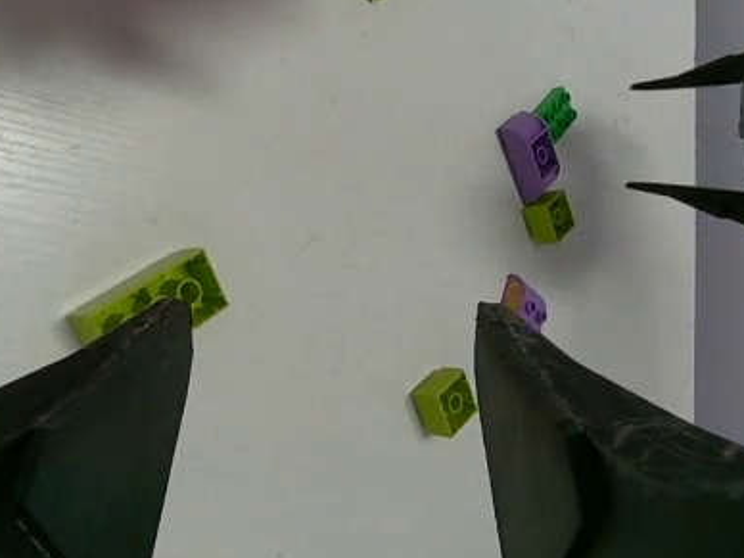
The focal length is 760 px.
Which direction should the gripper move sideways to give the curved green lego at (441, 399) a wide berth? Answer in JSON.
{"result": "left"}
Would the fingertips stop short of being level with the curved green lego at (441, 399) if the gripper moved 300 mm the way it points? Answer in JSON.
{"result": false}
